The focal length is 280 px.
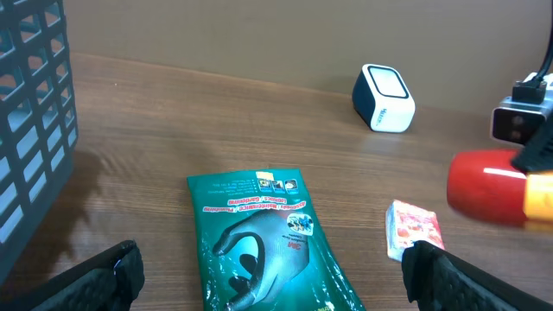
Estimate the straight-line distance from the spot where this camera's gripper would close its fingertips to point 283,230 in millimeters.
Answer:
194

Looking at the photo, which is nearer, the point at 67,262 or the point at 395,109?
the point at 67,262

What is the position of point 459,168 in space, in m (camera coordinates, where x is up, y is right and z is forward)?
(-0.010, 0.143, 0.219)

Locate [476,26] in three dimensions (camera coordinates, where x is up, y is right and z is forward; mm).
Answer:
(274, 418, 583)

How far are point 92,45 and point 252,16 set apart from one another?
0.315 m

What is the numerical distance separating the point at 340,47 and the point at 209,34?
0.268m

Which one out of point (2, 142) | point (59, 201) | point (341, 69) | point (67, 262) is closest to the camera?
point (2, 142)

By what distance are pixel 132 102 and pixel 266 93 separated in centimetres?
24.4

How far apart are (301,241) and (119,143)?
0.858 feet

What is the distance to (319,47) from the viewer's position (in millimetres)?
581

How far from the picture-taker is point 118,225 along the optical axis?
0.269 meters

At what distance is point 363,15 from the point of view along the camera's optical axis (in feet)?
1.797

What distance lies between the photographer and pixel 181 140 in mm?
392

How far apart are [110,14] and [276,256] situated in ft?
1.730

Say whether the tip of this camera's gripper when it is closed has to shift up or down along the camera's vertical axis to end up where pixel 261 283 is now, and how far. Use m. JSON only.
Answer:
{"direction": "down", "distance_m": 0.073}

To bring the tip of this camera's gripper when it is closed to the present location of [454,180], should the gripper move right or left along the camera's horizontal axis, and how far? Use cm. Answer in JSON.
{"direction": "right", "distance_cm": 14.0}

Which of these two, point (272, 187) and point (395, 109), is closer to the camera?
point (272, 187)

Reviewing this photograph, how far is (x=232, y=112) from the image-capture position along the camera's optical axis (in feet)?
1.568

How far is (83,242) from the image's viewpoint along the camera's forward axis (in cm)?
24.8

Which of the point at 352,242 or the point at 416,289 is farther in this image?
the point at 352,242

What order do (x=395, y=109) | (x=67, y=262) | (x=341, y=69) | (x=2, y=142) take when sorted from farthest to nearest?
(x=341, y=69)
(x=395, y=109)
(x=67, y=262)
(x=2, y=142)

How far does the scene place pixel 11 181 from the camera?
0.201 m

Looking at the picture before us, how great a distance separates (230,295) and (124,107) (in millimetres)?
339

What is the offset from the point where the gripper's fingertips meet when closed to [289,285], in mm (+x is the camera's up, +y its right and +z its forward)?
(-76, 11, 143)

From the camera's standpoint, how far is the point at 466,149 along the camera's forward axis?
1.816 feet

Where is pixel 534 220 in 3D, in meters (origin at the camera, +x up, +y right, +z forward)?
(-0.044, 0.174, 0.188)

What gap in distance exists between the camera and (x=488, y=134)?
64.2 centimetres
